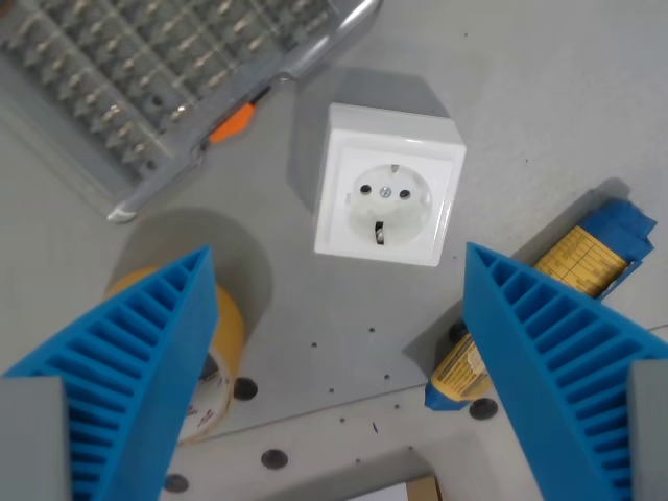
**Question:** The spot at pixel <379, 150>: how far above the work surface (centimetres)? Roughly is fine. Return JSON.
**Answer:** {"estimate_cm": 5}

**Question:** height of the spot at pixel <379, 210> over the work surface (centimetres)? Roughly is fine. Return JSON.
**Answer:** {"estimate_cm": 3}

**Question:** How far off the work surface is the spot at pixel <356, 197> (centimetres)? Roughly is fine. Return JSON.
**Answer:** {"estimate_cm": 4}

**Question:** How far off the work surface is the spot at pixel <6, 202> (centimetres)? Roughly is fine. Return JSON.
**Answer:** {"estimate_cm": 0}

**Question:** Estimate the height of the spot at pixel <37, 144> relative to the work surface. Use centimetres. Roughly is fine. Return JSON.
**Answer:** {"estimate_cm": 2}

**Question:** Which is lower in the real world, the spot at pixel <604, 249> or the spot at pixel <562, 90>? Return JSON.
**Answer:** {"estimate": "spot at pixel <562, 90>"}

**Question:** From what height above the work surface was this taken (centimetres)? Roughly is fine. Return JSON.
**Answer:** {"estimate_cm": 31}

